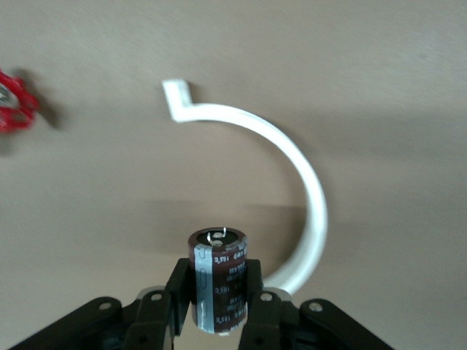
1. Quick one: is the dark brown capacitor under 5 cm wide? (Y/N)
Y
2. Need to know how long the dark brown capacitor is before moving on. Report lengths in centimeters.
Best guess, 5.2 cm.
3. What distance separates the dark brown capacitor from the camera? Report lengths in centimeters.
Close to 13.4 cm.
